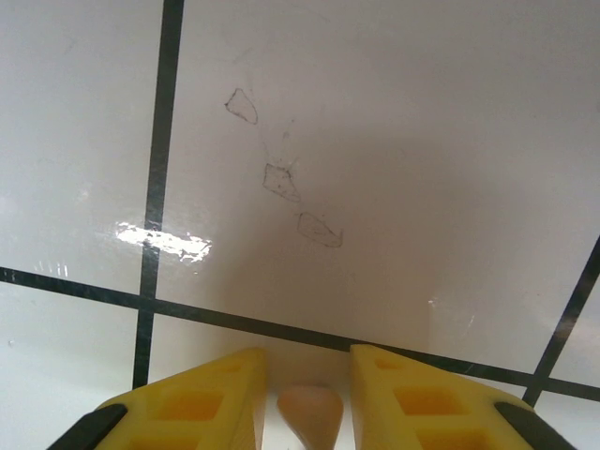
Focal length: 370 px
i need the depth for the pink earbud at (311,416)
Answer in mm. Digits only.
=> 90
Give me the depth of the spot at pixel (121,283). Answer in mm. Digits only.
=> 89
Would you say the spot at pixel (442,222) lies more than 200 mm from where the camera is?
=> no
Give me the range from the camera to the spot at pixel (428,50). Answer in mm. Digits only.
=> 71
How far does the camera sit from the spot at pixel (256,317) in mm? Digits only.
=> 90
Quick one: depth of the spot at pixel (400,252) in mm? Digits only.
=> 84
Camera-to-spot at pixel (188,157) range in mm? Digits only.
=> 79
